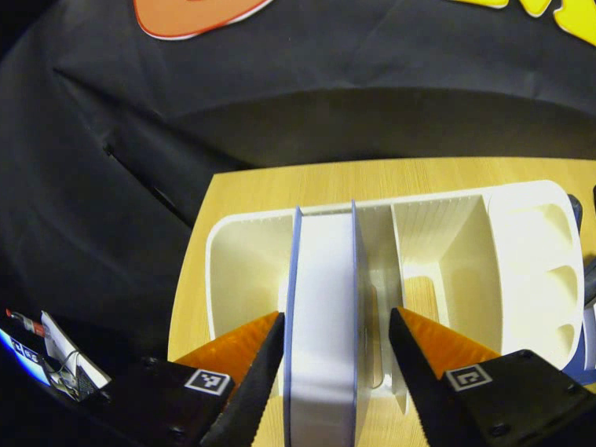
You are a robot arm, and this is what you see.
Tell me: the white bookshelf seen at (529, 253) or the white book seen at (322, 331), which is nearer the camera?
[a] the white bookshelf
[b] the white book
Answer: b
